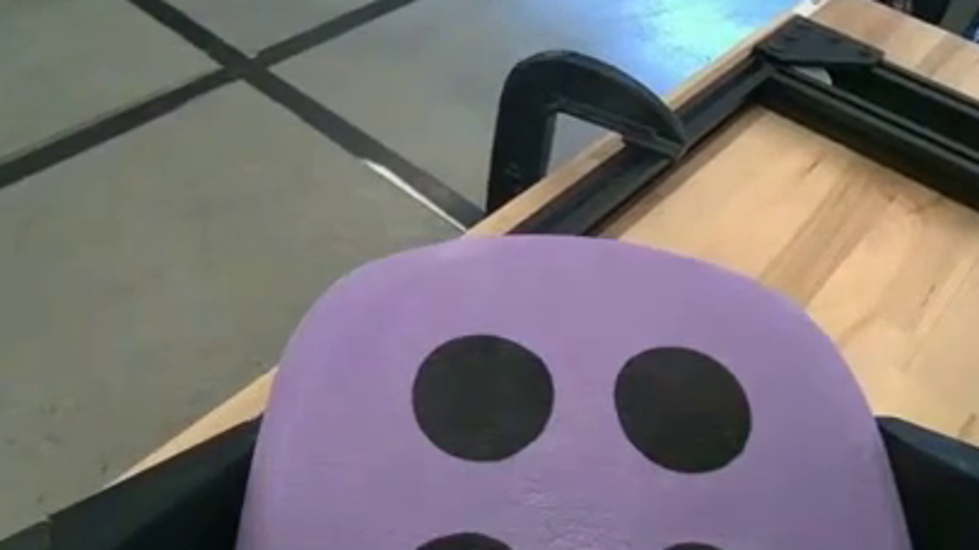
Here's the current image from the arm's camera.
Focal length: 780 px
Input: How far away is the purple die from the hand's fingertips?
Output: About 0.025 m from the purple die.
